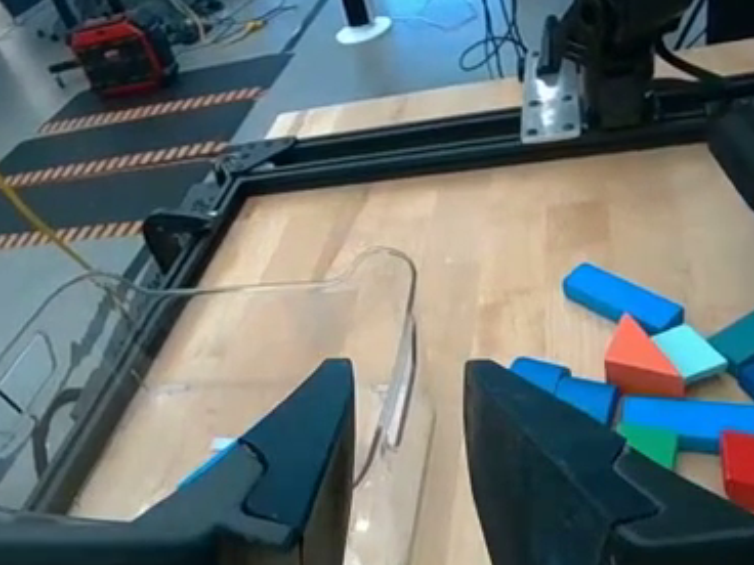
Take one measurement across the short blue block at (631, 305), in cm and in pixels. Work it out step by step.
True span ≈ 7.4 cm
Endpoints: (567, 276), (673, 325)
Span in the image = √((673 - 567)² + (325 - 276)²) = 117 px
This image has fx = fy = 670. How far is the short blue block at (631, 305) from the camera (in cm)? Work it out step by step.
Distance = focal length × true span / span in the image = 670 × 7.4 / 117 = 42.4 cm
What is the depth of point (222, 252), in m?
0.618
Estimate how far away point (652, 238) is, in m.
0.468
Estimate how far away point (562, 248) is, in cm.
48.8
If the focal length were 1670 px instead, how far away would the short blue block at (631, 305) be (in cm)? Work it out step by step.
Distance = focal length × true span / span in the image = 1670 × 7.4 / 117 = 105.6 cm
